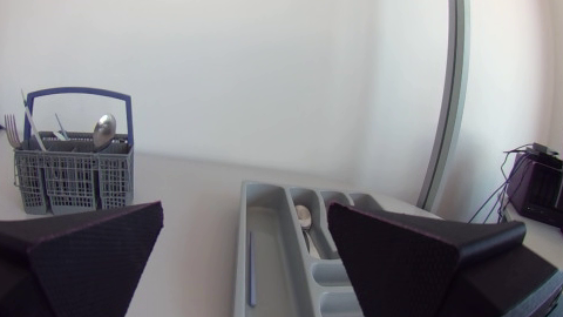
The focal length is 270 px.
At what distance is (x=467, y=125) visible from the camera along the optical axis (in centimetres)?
88.7

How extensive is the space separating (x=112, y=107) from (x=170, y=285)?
2.171ft

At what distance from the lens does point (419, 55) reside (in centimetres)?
80.5

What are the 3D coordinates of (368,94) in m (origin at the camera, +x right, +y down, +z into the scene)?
(0.287, -0.201, 0.818)

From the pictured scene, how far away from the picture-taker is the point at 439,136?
65.3 cm

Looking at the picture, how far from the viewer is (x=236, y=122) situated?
2.567 ft

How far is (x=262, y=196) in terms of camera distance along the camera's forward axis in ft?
1.750

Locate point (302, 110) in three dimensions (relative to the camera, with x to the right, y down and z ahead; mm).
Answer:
(64, -143, 801)

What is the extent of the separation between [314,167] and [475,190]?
0.819 metres

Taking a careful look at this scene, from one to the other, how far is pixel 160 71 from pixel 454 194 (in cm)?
121.3

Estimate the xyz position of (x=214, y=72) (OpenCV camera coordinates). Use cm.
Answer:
(-19.4, -25.2, 73.3)

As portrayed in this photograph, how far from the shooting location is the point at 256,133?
2.623 ft

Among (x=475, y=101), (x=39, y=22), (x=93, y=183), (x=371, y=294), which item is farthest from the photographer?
(x=475, y=101)

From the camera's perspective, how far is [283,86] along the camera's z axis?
2.536 ft

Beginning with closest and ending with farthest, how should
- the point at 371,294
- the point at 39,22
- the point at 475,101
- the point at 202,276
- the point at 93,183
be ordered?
the point at 371,294, the point at 202,276, the point at 93,183, the point at 39,22, the point at 475,101

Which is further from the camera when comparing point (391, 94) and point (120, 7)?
point (391, 94)

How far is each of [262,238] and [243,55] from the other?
53.0cm

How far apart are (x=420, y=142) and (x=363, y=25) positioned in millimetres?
464

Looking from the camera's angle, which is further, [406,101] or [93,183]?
[406,101]

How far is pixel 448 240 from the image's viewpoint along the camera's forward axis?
0.053 m

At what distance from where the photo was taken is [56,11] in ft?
1.876

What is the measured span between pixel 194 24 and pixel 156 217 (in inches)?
29.48
